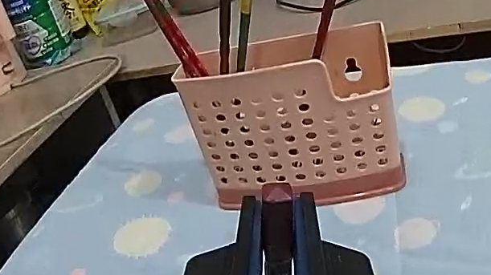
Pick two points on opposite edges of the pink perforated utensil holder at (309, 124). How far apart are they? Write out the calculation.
Actual size ≈ 17.8 cm
Edges: (197, 140), (392, 105)
Apparent size = √((392 − 197)² + (140 − 105)²) = 198 px
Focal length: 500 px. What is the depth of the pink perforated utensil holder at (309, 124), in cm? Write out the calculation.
Depth = focal length × actual size ÷ apparent size = 500 × 17.8 ÷ 198 = 44.9 cm
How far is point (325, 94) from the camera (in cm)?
40.7
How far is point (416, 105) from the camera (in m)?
0.565
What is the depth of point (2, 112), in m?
0.750
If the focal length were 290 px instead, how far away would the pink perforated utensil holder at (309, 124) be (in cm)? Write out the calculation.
Depth = focal length × actual size ÷ apparent size = 290 × 17.8 ÷ 198 = 26.1 cm
